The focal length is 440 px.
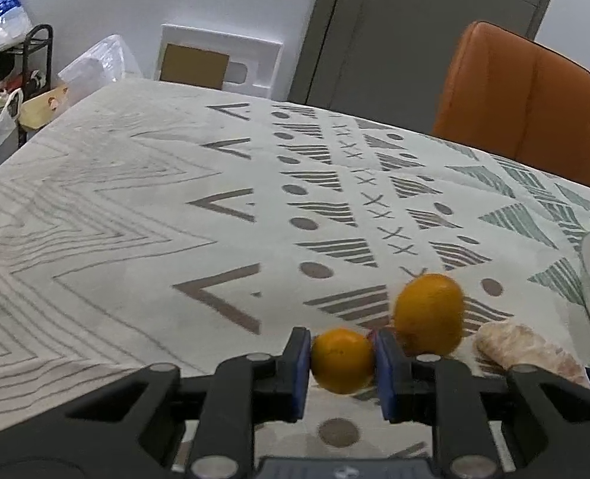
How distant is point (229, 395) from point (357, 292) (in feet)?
0.513

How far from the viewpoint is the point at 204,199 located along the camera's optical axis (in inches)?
11.06

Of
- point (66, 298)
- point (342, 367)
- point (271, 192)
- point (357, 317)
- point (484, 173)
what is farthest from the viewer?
point (484, 173)

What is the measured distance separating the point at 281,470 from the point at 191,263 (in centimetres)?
17.5

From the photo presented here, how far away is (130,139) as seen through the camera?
1.073ft

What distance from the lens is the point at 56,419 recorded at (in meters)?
0.068

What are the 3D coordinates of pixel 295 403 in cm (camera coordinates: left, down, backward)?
(0.1, 3.8, -9.8)

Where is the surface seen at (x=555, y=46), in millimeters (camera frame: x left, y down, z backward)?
(-969, -738, -1341)

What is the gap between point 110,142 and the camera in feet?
1.029

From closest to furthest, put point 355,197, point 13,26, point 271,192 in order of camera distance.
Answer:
1. point 271,192
2. point 355,197
3. point 13,26

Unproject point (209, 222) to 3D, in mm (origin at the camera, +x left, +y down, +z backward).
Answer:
(51, -10, -261)

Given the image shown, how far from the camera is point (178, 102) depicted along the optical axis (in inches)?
15.94

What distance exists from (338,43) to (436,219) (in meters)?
1.391

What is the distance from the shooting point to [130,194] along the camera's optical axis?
26.8 cm

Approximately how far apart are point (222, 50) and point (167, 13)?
0.262 meters

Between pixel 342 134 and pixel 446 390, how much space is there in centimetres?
36.3

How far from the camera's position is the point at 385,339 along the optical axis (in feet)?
0.428

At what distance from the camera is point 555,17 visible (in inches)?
52.72

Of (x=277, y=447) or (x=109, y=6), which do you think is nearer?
(x=277, y=447)

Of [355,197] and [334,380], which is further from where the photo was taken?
[355,197]

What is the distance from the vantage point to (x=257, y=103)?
441mm

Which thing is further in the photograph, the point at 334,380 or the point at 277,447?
the point at 277,447

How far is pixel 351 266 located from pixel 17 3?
70.86 inches
